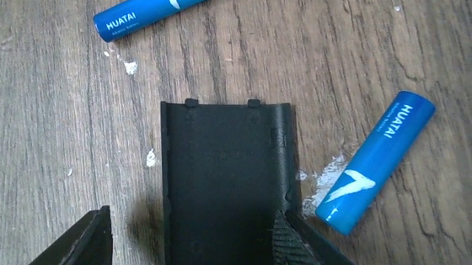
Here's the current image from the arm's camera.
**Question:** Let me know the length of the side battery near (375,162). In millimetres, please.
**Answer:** 43 mm

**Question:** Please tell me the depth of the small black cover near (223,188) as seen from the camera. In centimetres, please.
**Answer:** 10.0 cm

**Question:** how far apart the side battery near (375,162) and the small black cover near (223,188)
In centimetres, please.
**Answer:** 4.3 cm

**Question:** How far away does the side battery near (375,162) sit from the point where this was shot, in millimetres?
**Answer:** 88 mm

